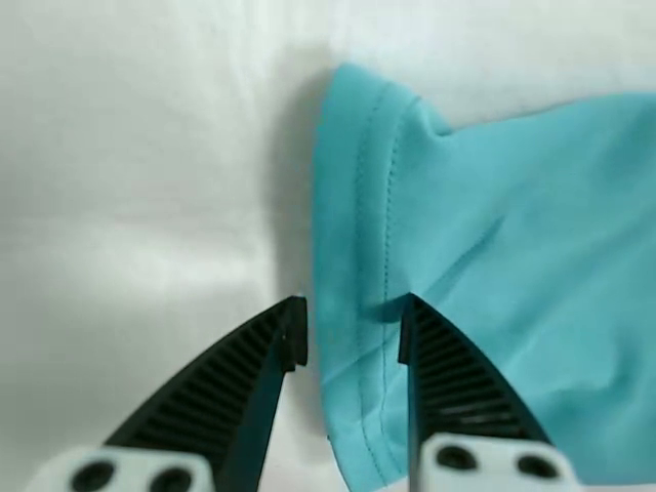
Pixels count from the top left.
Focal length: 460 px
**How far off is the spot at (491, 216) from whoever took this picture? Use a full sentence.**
The spot at (491, 216) has a depth from the camera of 0.130 m.

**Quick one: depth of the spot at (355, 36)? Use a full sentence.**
Looking through the camera, the spot at (355, 36) is about 0.109 m away.

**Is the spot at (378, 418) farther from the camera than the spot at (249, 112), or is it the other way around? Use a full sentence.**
For the spot at (378, 418) versus the spot at (249, 112), the deeper object is the spot at (378, 418).

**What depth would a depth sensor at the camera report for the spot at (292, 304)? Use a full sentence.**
The image puts the spot at (292, 304) at a depth of 0.124 m.

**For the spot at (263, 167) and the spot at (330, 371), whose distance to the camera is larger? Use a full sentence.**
Of the spot at (263, 167) and the spot at (330, 371), the more distant from the viewpoint is the spot at (330, 371).

